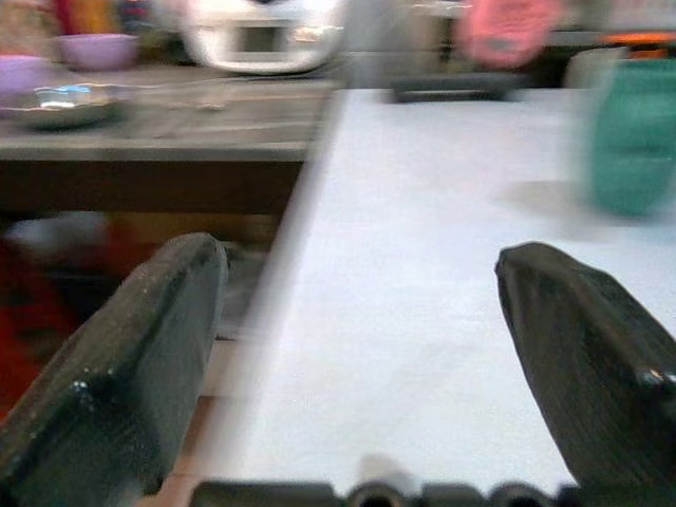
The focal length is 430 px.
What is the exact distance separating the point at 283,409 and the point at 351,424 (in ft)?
0.089

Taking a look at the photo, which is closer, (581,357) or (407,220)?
(581,357)

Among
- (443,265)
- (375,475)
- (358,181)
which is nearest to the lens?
(375,475)

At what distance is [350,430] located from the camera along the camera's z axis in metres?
0.159

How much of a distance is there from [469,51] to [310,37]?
0.290 metres

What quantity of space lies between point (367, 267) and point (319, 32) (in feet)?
2.220

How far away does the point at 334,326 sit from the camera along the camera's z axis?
0.683 ft

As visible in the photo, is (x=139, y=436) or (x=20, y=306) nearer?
(x=139, y=436)

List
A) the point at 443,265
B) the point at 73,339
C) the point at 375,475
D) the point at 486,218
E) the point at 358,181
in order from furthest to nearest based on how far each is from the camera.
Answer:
the point at 358,181, the point at 486,218, the point at 443,265, the point at 375,475, the point at 73,339

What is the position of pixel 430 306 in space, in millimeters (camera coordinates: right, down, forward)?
(47, 30, 219)

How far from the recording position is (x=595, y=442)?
67mm

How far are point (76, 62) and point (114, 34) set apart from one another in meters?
0.148

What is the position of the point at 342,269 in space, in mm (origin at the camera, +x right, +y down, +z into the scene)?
(3, 12, 250)

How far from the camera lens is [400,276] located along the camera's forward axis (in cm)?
24.3

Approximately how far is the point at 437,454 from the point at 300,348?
0.246ft

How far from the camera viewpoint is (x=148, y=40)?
3.290 ft

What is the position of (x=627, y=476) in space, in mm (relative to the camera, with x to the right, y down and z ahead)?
(42, 33, 61)

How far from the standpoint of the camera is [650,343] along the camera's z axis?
0.201 feet

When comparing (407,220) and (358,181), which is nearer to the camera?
(407,220)

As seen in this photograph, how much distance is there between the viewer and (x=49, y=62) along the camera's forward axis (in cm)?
95.0

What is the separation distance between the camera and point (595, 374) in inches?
2.62

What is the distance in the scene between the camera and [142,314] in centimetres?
6.6

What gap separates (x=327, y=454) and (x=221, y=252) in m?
0.092
